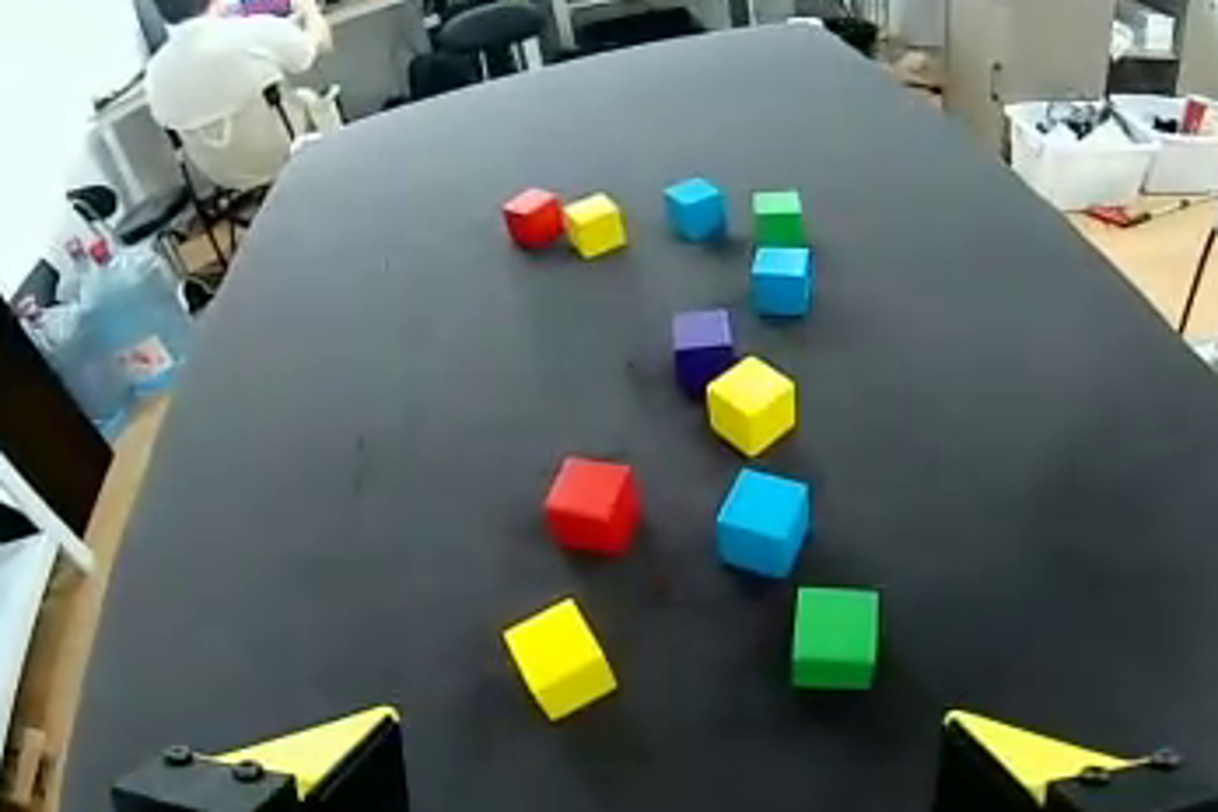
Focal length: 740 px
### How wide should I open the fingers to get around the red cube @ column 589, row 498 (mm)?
40 mm, roughly.

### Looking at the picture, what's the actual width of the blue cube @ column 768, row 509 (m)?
My estimate is 0.036 m.

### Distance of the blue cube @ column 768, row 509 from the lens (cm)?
Looks like 29.9 cm.

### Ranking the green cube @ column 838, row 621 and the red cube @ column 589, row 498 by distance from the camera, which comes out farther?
The red cube, I'd say.

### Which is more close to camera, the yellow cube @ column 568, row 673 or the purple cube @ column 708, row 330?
Going with the yellow cube.

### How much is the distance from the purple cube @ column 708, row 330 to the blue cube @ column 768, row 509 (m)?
Straight line: 0.120 m.

